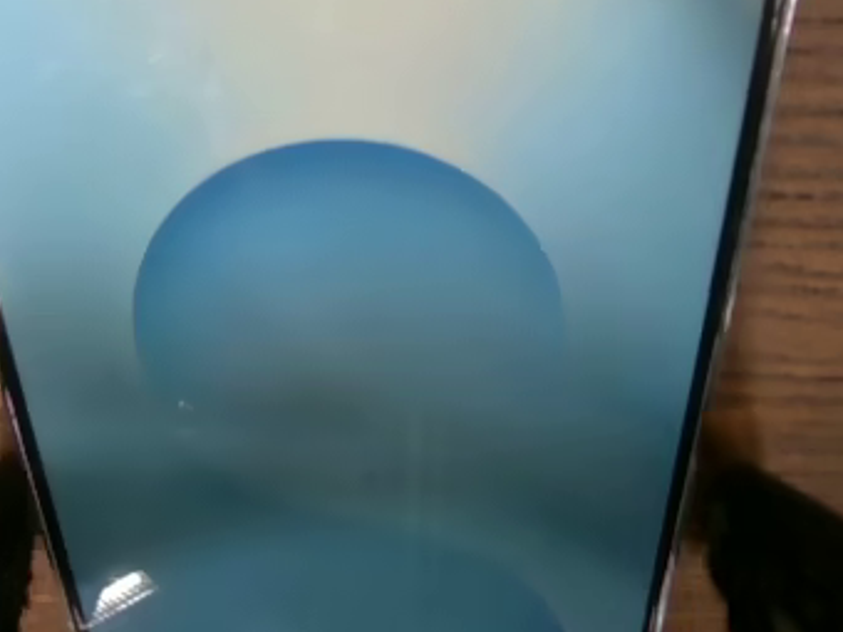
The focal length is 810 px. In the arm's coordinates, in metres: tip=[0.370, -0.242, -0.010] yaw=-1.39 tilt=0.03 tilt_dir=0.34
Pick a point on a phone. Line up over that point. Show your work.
Phone: pixel (348, 35)
Where the gripper would land: (378, 509)
Error right in the picture: about -0.003 m
Error up in the picture: about 0.057 m
Picture right, in the arm's axes = (cos(yaw), sin(yaw)) = (cos(-1.39), sin(-1.39)) = (0.180, -0.984)
Picture up, in the arm's axes = (-sin(yaw), cos(yaw)) = (0.984, 0.180)
Move = error right * picture right + error up * picture up = -0.003 * (0.180, -0.984) + 0.057 * (0.984, 0.180) = (0.056, 0.013) m
Target = tip + move = (0.370, -0.242) + (0.056, 0.013) = (0.426, -0.229) m
Distance to move = sqrt(0.056^2 + 0.013^2) = 0.057 m
Lined up before moving (within 0.02 m)? 0.057 >= 0.02, so no
